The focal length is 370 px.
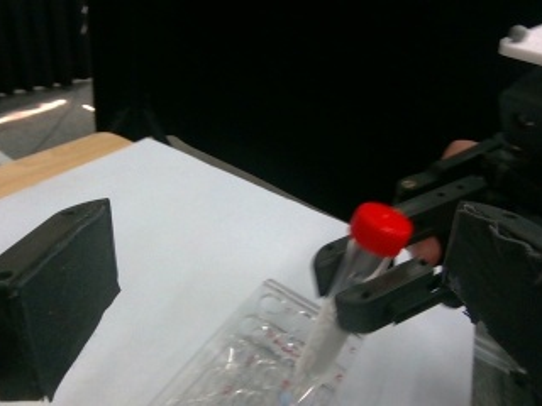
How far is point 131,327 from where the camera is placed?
0.30 meters

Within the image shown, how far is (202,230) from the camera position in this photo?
0.42 metres

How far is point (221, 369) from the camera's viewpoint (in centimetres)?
21.2

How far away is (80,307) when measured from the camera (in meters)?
0.08

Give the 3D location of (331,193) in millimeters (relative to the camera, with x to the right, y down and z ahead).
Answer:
(169, -27, 1068)

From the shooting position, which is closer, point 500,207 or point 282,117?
point 500,207

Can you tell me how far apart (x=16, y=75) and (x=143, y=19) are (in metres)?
1.18

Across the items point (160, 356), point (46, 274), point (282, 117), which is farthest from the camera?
point (282, 117)

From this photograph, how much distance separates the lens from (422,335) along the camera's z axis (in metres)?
0.35

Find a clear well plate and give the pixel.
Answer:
[246,359]

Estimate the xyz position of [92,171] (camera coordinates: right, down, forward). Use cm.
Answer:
(-23.7, -4.2, 47.1)

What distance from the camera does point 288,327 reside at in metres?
0.25

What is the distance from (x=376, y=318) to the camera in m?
0.14

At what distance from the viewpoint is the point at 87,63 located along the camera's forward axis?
2.33 metres

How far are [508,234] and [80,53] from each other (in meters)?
2.69

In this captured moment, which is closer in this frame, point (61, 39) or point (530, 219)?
point (530, 219)

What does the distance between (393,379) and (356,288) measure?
21.0 centimetres

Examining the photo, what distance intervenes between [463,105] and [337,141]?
304 mm
